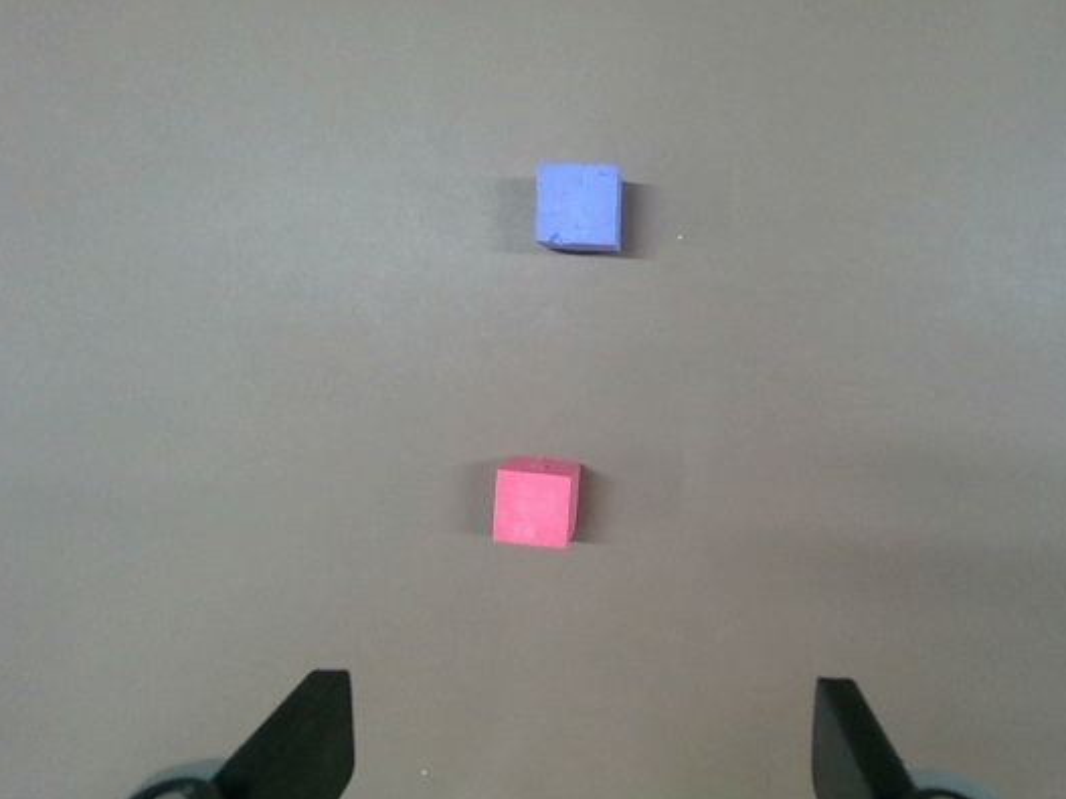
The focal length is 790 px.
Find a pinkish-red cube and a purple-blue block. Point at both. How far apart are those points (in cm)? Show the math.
Pinkish-red cube: pixel (535, 512), depth ≈ 62.3 cm
Purple-blue block: pixel (579, 195), depth ≈ 58.9 cm
Offset across the image ≈ 24.5 cm
Depth offset = 62.3 - 58.9 = 3.4 cm
Total distance = sqrt(offset across the image^2 + depth offset^2) = sqrt(24.5^2 + 3.4^2) = 24.7 cm
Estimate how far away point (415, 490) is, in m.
0.684
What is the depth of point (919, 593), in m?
0.676
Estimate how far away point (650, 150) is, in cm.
63.8
